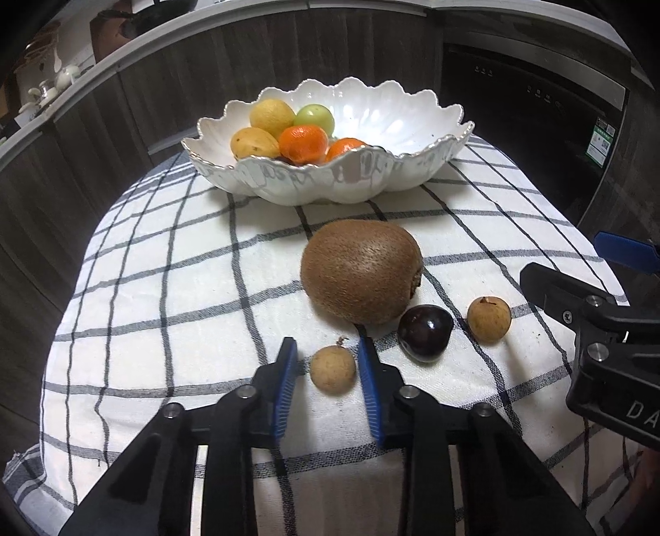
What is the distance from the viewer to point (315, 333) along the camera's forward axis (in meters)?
0.138

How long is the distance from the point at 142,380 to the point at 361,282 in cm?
14.8

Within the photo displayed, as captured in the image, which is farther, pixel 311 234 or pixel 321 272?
pixel 311 234

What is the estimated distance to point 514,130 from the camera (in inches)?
15.36

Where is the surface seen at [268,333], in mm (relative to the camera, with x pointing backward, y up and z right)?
(-141, -31, -34)

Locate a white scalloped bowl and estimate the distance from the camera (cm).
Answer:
[371, 181], 15.2 cm

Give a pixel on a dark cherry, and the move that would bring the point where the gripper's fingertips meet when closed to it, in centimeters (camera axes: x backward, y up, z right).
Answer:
(425, 333), offset (1.9, 1.0, 4.6)

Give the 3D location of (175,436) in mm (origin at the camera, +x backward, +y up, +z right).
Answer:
(-54, -46, -45)

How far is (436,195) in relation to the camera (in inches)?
8.25

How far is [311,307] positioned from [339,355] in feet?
0.150

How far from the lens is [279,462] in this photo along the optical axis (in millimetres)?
95

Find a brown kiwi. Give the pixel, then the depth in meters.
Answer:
[361, 270], 0.108 meters

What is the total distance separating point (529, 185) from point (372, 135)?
0.211 metres

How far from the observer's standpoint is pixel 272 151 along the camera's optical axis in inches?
8.76

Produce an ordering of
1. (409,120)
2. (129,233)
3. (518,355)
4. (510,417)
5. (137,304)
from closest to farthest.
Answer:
(510,417)
(518,355)
(137,304)
(129,233)
(409,120)

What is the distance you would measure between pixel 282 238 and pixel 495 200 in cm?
20.7

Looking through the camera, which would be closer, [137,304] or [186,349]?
[186,349]

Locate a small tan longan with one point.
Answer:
(332, 369)

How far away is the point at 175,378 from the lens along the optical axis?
4.86 inches

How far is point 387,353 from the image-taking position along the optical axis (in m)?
0.127

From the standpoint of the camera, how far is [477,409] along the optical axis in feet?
0.214
